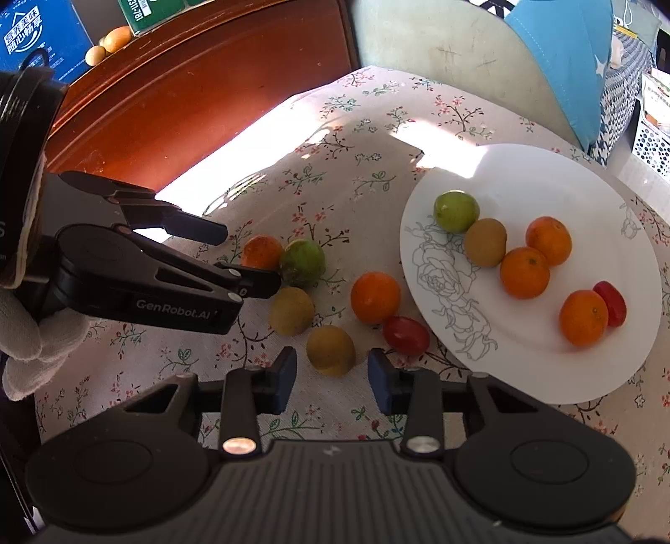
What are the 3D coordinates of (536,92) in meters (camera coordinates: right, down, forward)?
(0.200, -0.183, 0.210)

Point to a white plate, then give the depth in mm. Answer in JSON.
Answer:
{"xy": [524, 176], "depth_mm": 203}

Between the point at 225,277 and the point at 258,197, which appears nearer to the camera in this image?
the point at 225,277

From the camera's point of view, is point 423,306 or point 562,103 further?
point 562,103

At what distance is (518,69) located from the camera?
0.209 metres

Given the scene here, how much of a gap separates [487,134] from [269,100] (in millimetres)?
255

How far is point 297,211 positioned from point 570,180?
0.757ft

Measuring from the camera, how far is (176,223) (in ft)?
0.652

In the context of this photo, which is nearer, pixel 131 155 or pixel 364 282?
pixel 364 282

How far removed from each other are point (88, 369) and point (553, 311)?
35.8 centimetres

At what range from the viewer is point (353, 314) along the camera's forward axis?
0.626 feet

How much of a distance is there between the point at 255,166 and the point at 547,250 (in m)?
0.267

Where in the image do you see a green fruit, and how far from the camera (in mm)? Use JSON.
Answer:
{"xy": [455, 210], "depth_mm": 174}

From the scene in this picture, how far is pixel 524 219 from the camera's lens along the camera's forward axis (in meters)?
0.190

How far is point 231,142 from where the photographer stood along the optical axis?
33.2cm

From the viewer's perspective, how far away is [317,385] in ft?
0.561

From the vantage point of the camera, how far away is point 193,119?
11.47 inches

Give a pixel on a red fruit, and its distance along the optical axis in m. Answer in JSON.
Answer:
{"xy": [406, 335], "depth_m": 0.161}

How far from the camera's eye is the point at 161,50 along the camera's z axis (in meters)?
0.206

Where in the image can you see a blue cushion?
(561, 55)

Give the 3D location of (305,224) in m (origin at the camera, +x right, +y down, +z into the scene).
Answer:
(-0.019, -0.044, 0.236)
